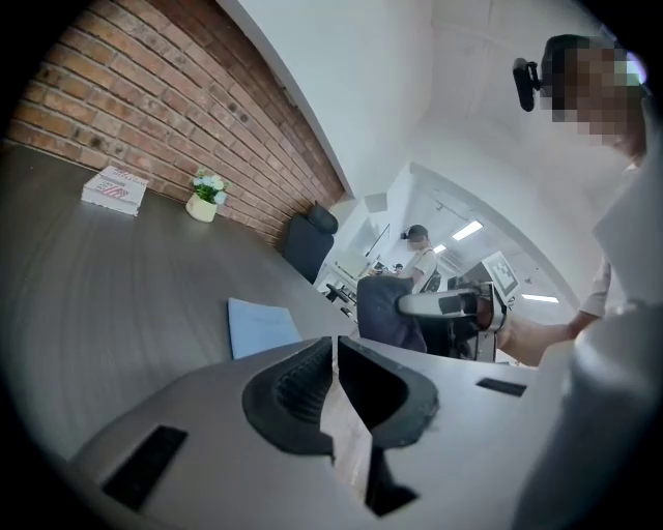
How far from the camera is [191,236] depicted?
368 millimetres

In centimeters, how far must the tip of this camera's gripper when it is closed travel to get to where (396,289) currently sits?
10.1

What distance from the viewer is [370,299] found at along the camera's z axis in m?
0.181

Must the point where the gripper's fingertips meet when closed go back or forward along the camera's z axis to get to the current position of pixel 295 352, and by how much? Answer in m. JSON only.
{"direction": "back", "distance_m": 0.029}

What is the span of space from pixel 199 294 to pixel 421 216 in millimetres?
4599

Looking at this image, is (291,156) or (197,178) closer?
(197,178)

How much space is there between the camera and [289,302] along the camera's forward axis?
45.1 cm

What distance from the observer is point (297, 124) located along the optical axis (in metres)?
0.666

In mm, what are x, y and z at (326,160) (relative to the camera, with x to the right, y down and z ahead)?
(-51, -728, 1006)

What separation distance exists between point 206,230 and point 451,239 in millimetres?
4905

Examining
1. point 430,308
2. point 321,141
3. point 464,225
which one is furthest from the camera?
point 464,225

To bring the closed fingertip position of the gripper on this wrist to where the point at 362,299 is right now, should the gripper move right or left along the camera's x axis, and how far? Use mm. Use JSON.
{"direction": "right", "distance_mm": 26}

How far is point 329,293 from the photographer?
4.293 feet

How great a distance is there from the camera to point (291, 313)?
1.346ft

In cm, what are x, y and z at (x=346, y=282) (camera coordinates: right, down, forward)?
(12.4, 19.4, 151.4)

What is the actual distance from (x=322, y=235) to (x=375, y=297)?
1.117m

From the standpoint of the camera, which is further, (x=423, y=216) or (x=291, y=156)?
(x=423, y=216)

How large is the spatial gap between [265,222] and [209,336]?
870mm

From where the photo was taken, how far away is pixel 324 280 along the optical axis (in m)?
1.646

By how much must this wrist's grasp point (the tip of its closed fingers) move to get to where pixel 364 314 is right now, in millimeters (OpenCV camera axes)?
(28, 8, 68)

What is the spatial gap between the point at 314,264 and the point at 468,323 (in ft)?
3.846

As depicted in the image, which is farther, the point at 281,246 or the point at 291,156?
the point at 281,246

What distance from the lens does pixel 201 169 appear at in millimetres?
475

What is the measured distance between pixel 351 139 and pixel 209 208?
0.906m

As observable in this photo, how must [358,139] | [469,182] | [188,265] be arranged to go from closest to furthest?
1. [188,265]
2. [358,139]
3. [469,182]

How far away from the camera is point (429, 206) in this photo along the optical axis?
3.202 meters

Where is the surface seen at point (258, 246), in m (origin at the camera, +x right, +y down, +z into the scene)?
(-0.350, -0.072, 0.683)
